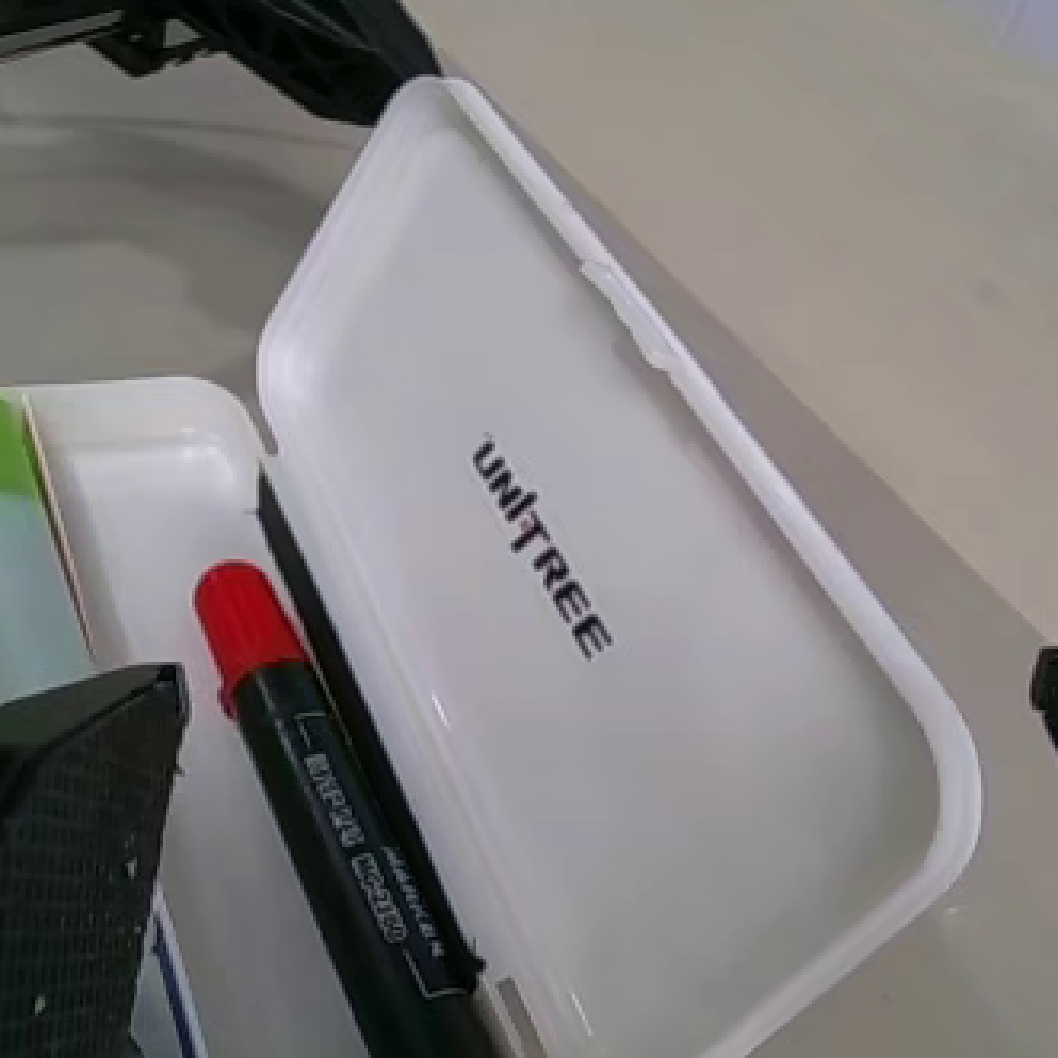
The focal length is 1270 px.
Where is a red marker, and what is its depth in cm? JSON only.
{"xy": [381, 922], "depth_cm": 20.8}
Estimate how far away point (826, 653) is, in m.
0.168
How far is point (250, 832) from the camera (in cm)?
24.4
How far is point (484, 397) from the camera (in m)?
0.236
